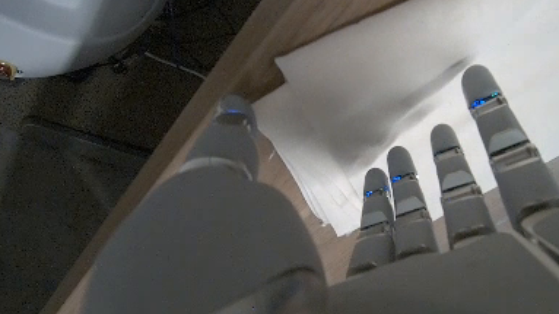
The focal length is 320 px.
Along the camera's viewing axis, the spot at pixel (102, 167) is 126.3 centimeters out.
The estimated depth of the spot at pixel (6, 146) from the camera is 113.6 centimeters.
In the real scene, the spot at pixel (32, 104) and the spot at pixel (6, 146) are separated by 14.2 centimeters, point to point.
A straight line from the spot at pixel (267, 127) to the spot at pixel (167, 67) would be 106.1 centimeters long.
